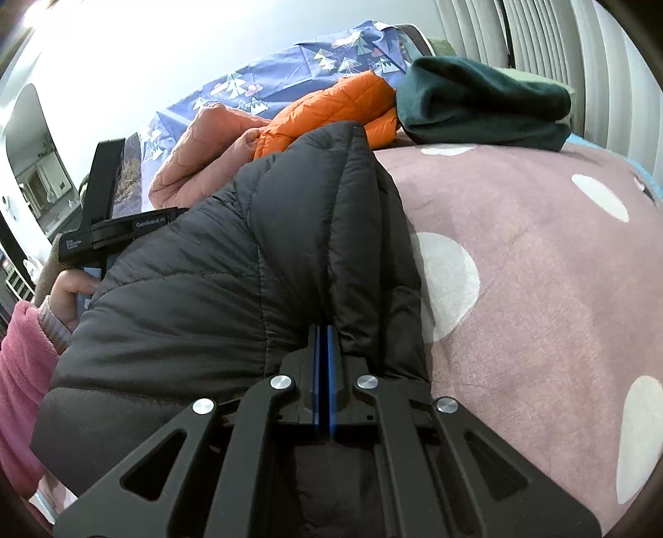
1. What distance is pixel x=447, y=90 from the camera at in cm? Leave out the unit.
21.1
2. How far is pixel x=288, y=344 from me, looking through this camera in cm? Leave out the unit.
11.4
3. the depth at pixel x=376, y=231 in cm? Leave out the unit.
11.4
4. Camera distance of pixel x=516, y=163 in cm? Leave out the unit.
16.7
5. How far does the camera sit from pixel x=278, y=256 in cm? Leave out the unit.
12.2
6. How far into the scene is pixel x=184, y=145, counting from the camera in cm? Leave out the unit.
33.6
